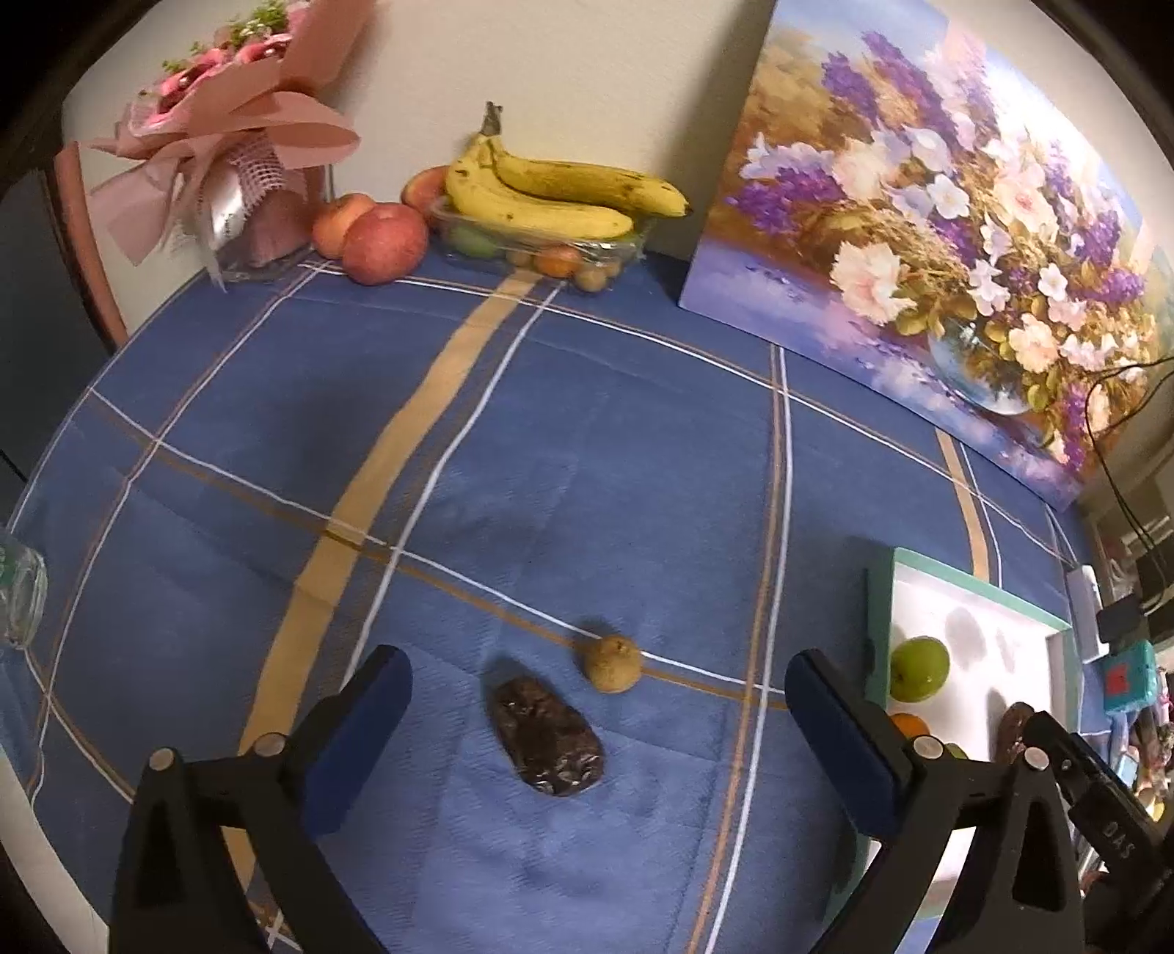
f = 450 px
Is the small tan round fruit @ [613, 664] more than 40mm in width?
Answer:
No
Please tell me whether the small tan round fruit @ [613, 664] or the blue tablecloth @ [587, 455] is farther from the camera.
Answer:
It's the blue tablecloth.
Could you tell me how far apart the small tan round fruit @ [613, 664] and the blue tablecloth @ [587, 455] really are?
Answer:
About 12.4cm, straight-line.
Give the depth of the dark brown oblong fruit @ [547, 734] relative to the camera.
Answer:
About 16.2cm from the camera.
